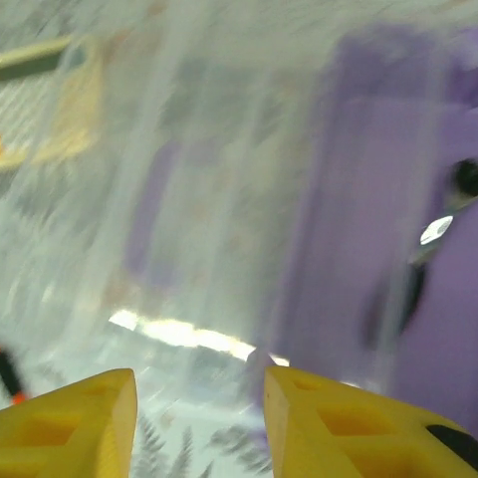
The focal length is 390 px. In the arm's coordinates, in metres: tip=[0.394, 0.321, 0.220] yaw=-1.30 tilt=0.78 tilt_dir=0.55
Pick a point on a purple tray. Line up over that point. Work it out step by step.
Purple tray: pixel (357, 221)
Spot straight below the gripper: (271, 368)
Offset right in the picture ≈ 0.070 m
Offset up in the picture ≈ 0.103 m
Picture right, in the arm's axes = (cos(yaw), sin(yaw)) = (cos(-1.30), sin(-1.30)) = (0.267, -0.964)
Picture up, in the arm's axes = (-sin(yaw), cos(yaw)) = (0.964, 0.267)
Move = offset right × picture right + offset up × picture up = 0.070 × (0.267, -0.964) + 0.103 × (0.964, 0.267) = (0.118, -0.040) m
Goal = tip + move = (0.394, 0.321) + (0.118, -0.040) = (0.512, 0.281) m
Distance to move = √(0.118² + (-0.040)²) = 0.125 m
Lined up to begin with (within 0.02 m)? 0.125 ≥ 0.02, so no
